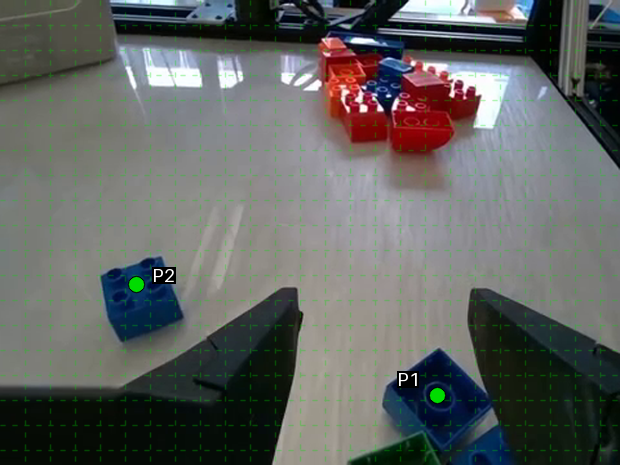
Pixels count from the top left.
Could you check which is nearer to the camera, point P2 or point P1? point P1
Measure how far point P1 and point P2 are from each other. 15.2 centimetres
